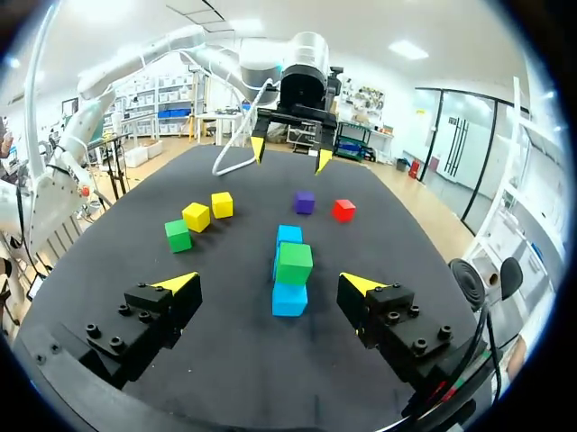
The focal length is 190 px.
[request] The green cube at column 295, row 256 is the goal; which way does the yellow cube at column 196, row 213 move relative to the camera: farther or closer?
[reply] closer
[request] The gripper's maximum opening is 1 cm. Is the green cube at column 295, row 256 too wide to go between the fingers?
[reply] Yes.
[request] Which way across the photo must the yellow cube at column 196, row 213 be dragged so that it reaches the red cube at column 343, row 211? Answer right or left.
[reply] right
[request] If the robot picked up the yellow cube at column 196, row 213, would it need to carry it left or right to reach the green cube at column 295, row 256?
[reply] right
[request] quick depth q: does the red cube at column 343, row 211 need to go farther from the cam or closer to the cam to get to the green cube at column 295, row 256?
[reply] closer
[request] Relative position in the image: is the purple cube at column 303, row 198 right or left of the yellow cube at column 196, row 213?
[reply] right
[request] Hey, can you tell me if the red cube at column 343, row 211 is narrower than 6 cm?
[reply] Yes.
